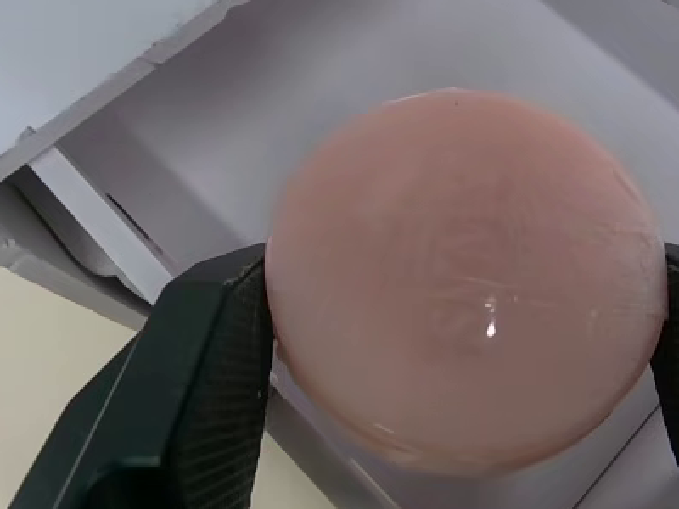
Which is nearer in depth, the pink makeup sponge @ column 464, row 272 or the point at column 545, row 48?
the pink makeup sponge @ column 464, row 272
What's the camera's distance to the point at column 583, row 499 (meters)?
0.123 m
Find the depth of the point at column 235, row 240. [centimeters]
14.1 cm
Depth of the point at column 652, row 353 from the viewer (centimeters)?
9.5 cm
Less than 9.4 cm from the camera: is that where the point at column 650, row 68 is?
no
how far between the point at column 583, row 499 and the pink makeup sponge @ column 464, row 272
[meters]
0.063 m
